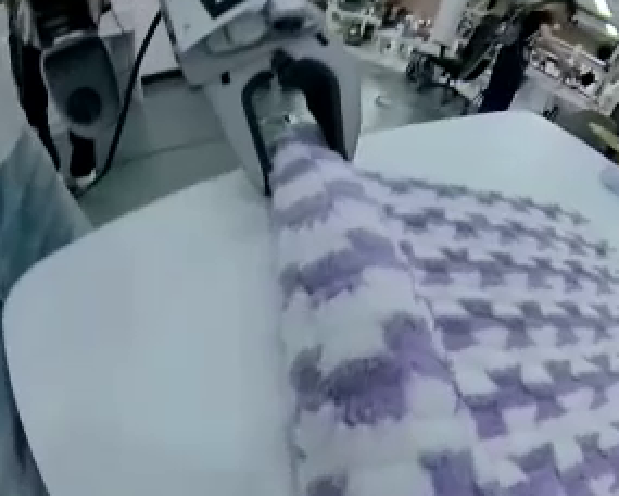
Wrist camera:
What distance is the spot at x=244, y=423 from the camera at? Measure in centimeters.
Around 14.1 cm
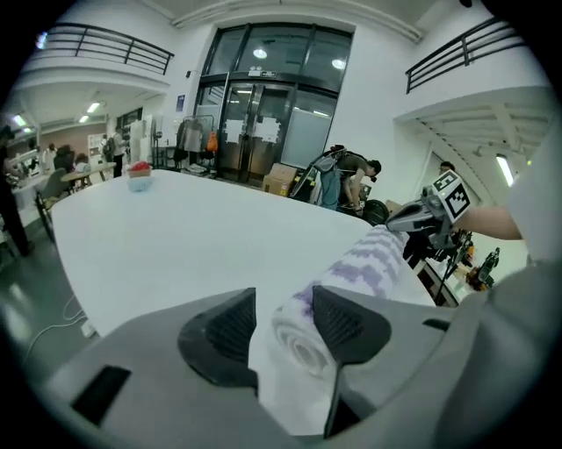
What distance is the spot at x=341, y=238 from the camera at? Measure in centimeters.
Around 33.4 cm
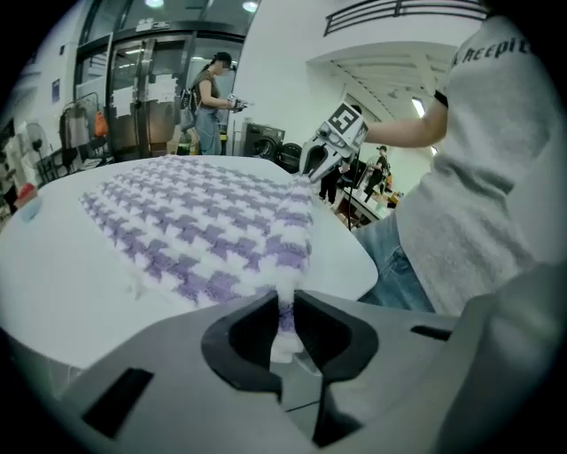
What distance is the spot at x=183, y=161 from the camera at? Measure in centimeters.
Around 34.5 cm
